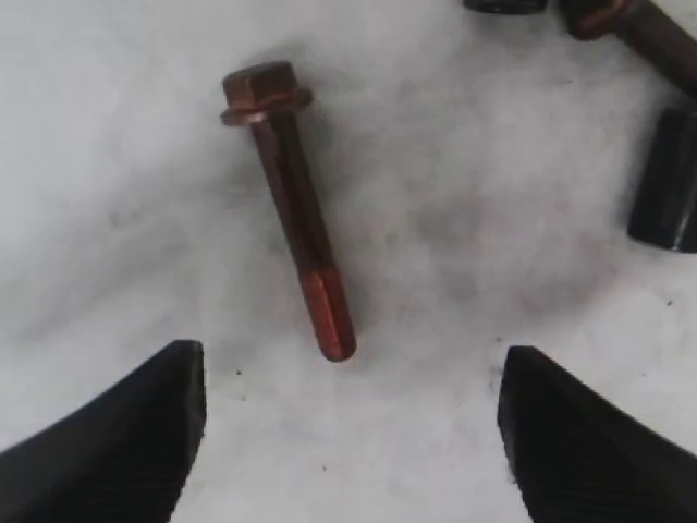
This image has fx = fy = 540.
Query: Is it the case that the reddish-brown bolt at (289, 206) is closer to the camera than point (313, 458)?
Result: yes
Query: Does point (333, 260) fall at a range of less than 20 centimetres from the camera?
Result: yes
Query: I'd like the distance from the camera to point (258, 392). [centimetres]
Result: Estimated at 15.3 centimetres.
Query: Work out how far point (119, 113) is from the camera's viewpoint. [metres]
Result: Roughly 0.126 metres from the viewpoint.
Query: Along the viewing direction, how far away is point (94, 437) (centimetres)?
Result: Maybe 7.7 centimetres.
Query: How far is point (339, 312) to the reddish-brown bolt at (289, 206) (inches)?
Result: Somewhere around 1.2 inches.
